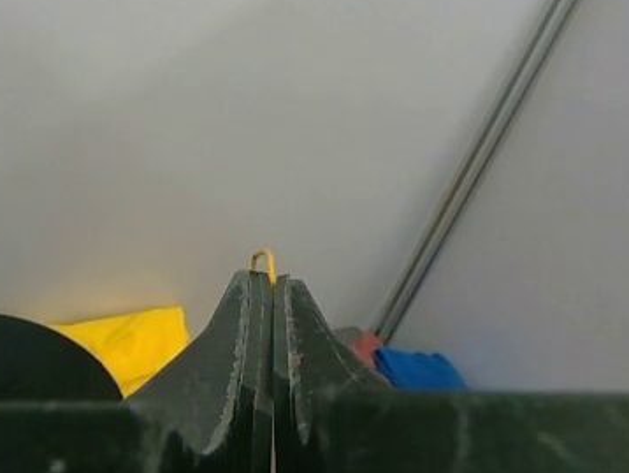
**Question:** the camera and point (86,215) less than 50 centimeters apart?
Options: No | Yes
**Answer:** No

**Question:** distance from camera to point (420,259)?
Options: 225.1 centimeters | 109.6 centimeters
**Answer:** 109.6 centimeters

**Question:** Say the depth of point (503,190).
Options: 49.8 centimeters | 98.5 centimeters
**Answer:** 98.5 centimeters

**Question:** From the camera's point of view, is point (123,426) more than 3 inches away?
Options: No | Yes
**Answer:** No

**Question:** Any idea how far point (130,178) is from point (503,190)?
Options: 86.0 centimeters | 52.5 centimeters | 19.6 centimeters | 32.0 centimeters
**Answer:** 52.5 centimeters

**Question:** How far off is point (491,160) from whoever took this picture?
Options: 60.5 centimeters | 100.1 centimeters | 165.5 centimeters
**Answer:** 100.1 centimeters

